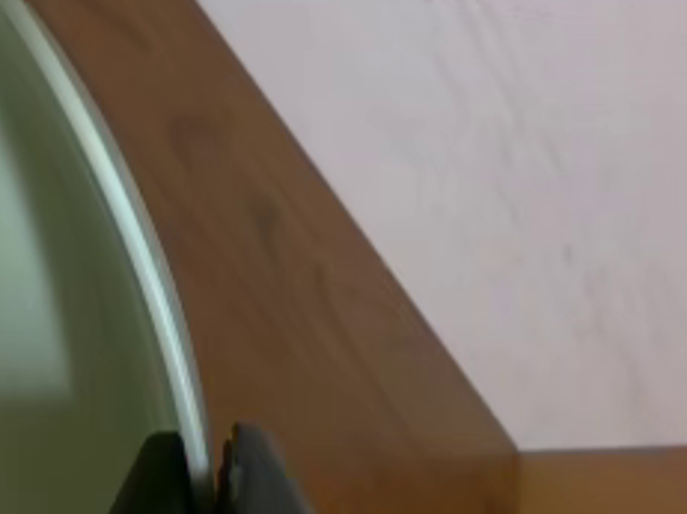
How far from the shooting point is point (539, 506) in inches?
36.17

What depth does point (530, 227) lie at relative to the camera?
0.71 metres

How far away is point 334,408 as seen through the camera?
64.8cm

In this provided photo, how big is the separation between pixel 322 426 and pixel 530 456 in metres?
0.38

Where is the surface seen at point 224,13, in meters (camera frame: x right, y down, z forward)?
(-0.073, -0.149, 0.578)

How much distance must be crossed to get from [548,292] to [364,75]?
0.820ft

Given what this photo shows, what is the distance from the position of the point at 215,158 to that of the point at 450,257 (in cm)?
24.2

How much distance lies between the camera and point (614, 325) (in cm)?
78.6

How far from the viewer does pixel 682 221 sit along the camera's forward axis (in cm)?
68.2

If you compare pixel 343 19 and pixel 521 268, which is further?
pixel 521 268

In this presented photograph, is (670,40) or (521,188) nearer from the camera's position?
(670,40)

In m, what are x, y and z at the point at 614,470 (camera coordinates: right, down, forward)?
(0.229, 0.183, 0.914)

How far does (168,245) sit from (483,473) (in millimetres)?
453

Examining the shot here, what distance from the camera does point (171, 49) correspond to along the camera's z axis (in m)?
0.54

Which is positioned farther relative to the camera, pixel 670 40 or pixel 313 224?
pixel 313 224

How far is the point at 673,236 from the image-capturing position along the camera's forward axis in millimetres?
696

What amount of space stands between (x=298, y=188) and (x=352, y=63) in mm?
98

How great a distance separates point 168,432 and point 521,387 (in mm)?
801

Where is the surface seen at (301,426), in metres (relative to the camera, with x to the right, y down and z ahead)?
(-0.028, 0.102, 0.603)

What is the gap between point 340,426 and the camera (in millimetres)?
648

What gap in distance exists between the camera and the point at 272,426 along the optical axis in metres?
0.57
